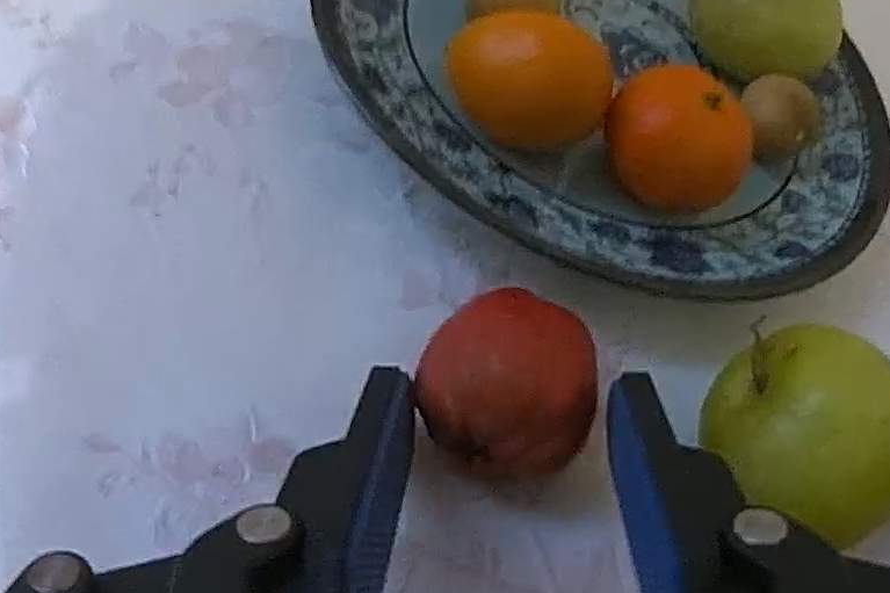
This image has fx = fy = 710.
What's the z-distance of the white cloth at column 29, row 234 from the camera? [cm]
12.7 centimeters
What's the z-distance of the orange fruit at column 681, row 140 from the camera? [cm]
15.2 centimeters
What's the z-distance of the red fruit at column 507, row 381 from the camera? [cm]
11.0 centimeters
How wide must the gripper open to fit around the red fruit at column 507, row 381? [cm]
3.1 centimeters
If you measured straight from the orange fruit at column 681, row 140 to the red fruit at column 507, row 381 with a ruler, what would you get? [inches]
2.8 inches
